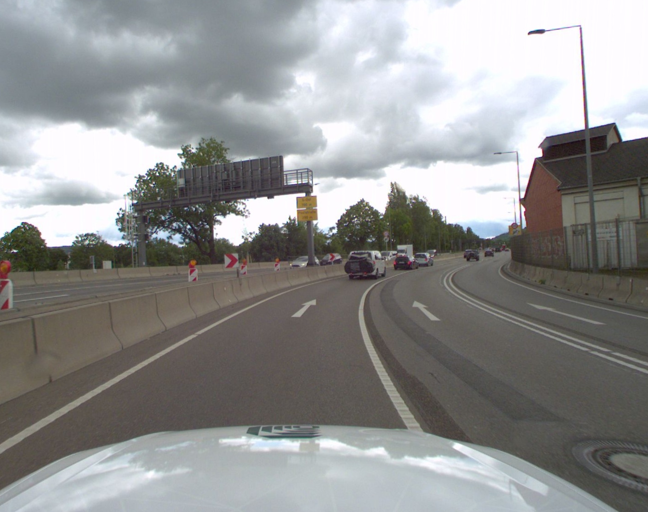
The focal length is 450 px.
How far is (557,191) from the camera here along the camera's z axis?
3250 cm

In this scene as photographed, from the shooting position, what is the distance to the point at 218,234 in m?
52.9

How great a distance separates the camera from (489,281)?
89.6ft

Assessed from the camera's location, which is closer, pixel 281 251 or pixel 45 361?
pixel 45 361

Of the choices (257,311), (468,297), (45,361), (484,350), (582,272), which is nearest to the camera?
(45,361)

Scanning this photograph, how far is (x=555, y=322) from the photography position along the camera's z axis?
446 inches

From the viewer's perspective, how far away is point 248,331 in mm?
9350

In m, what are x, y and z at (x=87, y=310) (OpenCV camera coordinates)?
(-3.65, 0.83, 6.47)

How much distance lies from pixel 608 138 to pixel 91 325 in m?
36.3

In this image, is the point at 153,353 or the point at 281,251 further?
the point at 281,251

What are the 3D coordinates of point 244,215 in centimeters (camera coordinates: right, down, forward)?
(-951, -468, 5114)

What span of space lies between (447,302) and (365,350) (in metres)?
9.02

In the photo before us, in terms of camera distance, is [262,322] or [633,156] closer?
[262,322]

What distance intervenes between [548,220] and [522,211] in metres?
10.5

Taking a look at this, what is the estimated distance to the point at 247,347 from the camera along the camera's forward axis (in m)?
7.72

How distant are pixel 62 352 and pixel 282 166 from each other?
27.5 m

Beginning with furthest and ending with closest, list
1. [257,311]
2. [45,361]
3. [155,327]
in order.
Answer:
[257,311]
[155,327]
[45,361]

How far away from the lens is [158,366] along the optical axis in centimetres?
609

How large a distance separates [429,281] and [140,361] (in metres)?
22.7

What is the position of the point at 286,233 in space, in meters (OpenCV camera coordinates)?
(-6.15, -3.44, 68.50)

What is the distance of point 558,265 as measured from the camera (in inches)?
943

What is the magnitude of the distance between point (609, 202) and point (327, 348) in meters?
26.6

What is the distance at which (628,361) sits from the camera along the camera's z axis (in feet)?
23.8
